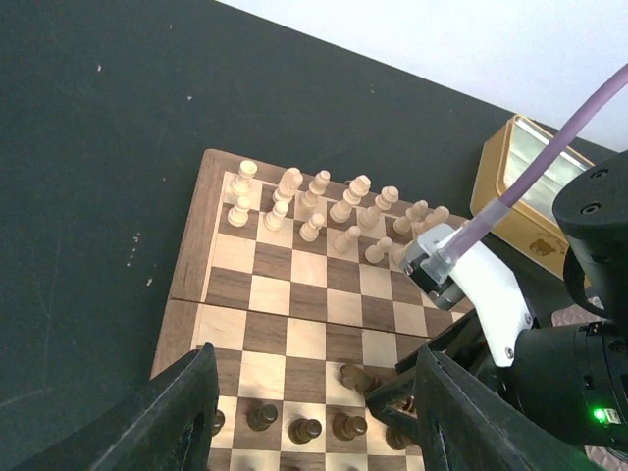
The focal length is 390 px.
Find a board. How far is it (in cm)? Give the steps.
Location: (288, 309)
Edge pixels: (169, 298), (400, 358)
Size in the image = sqrt((400 - 169)^2 + (358 - 298)^2) = 239 px
Physical size ≈ 18.0 cm
Distance from the camera = focal length * physical size / size in the image = 390 * 18.0 / 239 = 29.4 cm
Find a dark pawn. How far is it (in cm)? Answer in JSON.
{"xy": [304, 429], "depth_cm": 23.0}
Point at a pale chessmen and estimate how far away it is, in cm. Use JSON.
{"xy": [358, 188], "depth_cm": 31.5}
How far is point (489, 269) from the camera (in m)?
0.211
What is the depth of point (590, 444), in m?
0.172
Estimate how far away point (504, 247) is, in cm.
46.1
